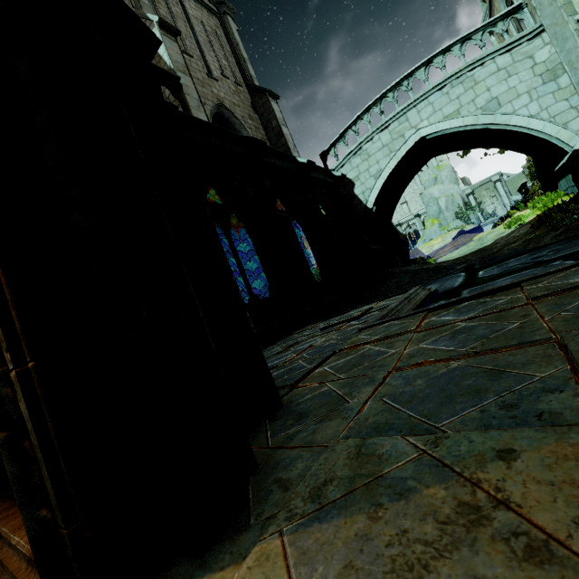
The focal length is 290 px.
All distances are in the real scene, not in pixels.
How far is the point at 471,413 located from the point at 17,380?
1.46m

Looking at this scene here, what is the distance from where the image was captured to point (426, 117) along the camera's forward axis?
40.1 ft

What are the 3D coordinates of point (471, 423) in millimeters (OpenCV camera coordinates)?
(599, 441, 951)

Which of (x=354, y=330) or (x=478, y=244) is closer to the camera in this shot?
(x=354, y=330)

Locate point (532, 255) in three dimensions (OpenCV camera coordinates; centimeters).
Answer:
(534, -75, 637)

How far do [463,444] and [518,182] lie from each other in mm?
52097

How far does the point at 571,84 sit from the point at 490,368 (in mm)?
14061

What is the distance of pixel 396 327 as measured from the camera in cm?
284

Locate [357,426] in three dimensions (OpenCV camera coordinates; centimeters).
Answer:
(29, 59, 124)

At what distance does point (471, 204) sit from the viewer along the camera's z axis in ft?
140

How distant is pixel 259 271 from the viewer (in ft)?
69.0

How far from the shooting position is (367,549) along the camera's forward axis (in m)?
0.62

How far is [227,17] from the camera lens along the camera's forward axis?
17.0m

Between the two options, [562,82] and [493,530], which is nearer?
[493,530]

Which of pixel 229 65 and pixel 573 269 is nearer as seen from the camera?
pixel 573 269

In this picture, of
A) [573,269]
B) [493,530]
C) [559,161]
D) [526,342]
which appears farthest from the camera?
[559,161]

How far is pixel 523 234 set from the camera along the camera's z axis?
408 inches

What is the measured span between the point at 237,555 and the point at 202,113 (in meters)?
13.0

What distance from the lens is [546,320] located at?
161cm

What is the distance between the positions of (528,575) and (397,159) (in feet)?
48.6

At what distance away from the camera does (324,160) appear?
50.0ft

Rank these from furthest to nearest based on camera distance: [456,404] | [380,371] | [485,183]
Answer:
1. [485,183]
2. [380,371]
3. [456,404]

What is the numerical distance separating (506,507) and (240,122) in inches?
681
